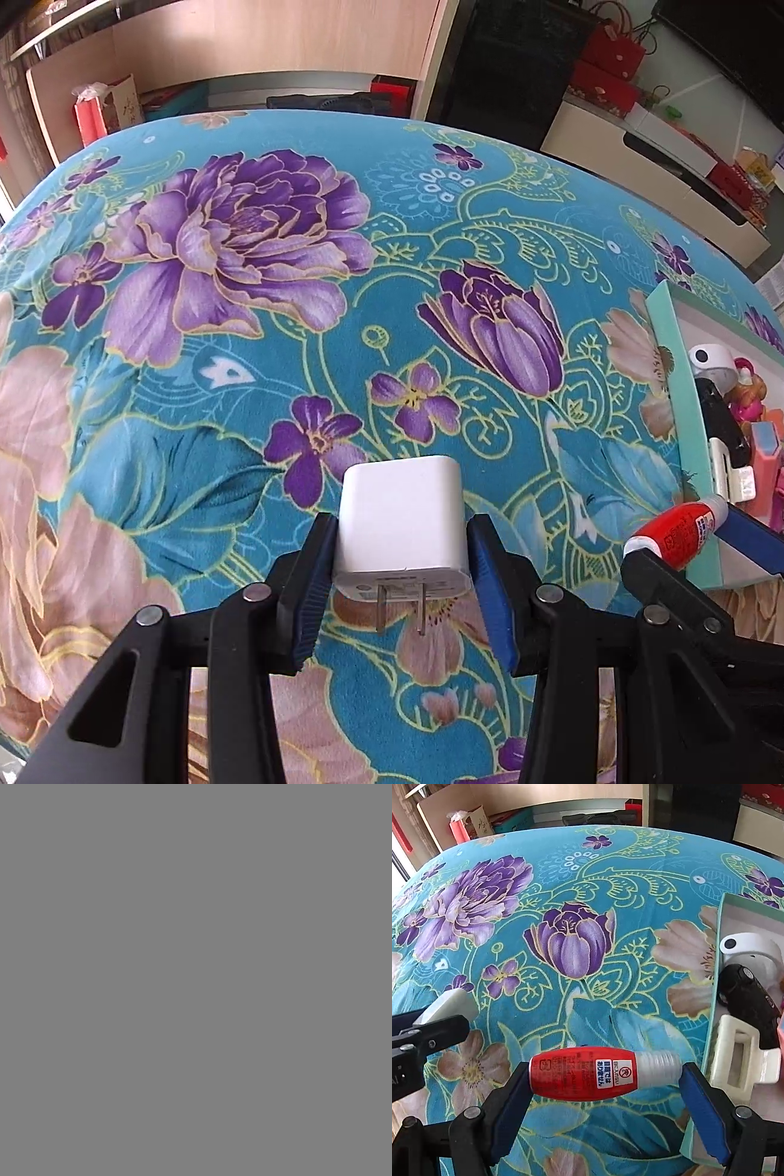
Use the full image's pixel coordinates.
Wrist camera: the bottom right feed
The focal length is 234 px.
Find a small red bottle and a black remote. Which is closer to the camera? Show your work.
Small red bottle: pixel (583, 1072), depth ≈ 10.5 cm
Black remote: pixel (751, 1002), depth ≈ 14.2 cm
Depths: 10.5 < 14.2
Closer to the camera: small red bottle
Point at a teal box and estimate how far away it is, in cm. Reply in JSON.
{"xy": [716, 986], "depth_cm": 14.5}
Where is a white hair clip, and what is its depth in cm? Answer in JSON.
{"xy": [739, 1062], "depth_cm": 12.9}
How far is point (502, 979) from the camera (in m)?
0.198
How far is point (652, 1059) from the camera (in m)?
0.108
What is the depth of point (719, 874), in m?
0.236
